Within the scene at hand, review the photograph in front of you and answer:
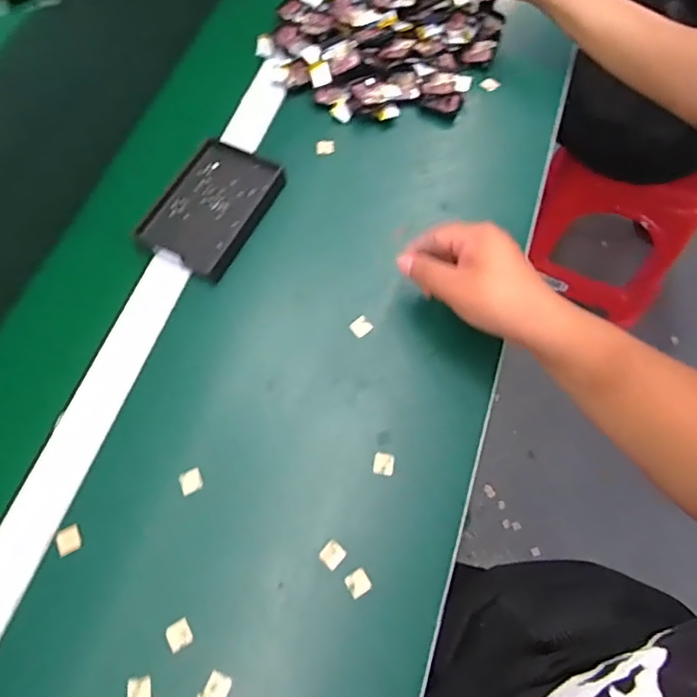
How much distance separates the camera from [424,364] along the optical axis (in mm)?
500

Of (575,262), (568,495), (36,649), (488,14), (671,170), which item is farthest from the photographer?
(575,262)

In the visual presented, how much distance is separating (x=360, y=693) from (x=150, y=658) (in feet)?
0.507

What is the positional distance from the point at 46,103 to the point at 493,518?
1.056 meters

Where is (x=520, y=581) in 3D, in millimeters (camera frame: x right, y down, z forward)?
(161, 218, 523)

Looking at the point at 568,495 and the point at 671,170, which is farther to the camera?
the point at 568,495

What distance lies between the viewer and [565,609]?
48.0cm

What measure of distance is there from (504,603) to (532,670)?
0.288 feet

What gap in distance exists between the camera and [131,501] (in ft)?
1.465

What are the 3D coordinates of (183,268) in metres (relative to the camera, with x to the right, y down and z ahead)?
(-0.156, -0.076, 0.526)

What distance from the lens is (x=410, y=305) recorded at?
1.710ft

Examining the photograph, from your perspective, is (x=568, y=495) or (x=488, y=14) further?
(x=568, y=495)

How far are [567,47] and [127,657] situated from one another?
72.4cm

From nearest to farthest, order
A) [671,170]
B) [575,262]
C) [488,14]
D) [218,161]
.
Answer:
1. [218,161]
2. [488,14]
3. [671,170]
4. [575,262]

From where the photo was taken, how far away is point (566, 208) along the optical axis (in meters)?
1.124

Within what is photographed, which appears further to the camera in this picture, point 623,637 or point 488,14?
point 488,14

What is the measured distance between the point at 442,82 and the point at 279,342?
13.67 inches

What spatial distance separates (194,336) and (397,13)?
42.6 centimetres

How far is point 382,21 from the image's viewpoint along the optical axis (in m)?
0.602

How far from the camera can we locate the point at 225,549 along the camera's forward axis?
1.440 ft

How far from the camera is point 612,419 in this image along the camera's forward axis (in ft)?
1.412

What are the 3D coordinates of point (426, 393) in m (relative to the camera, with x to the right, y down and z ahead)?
(0.069, 0.040, 0.492)

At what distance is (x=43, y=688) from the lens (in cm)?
40.1
